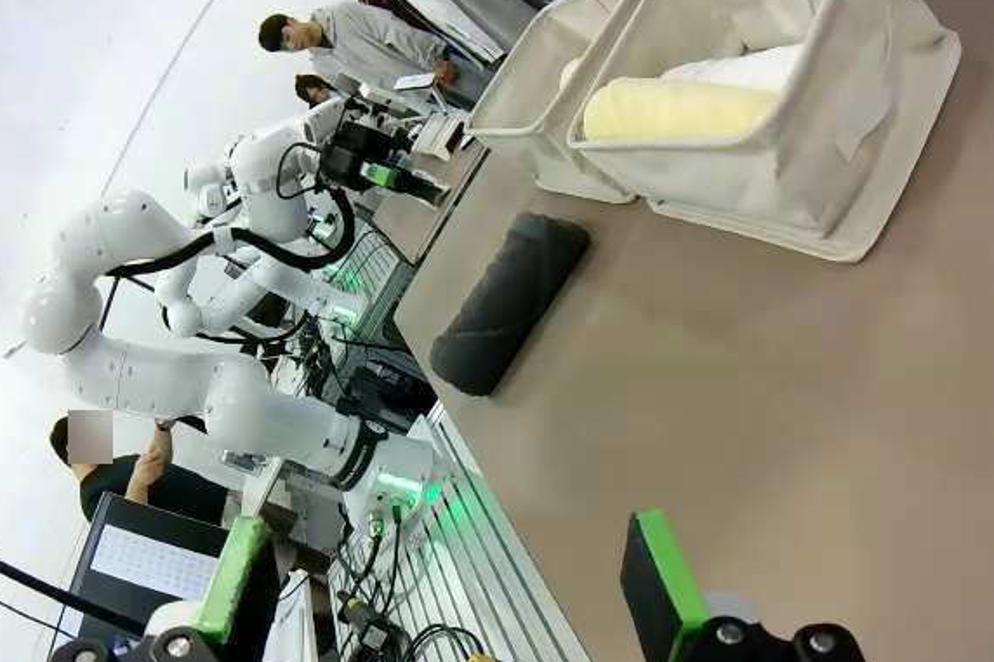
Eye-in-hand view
Whats the length of the grey towel at 511,301
No need to be exact.
21 centimetres

Width of the grey towel at 511,301 please. No need to be exact.
8 centimetres

From the camera's point of view, is the grey towel at 511,301 or the white towel at 742,66 farther away?
the grey towel

